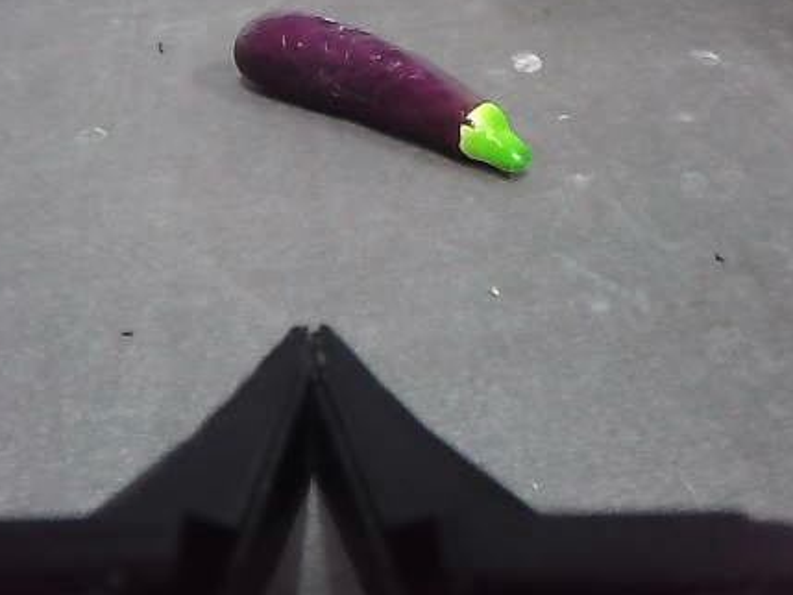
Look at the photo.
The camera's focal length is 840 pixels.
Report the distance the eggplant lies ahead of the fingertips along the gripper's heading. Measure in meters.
Approx. 0.291 metres.

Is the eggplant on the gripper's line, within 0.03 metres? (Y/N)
Y.

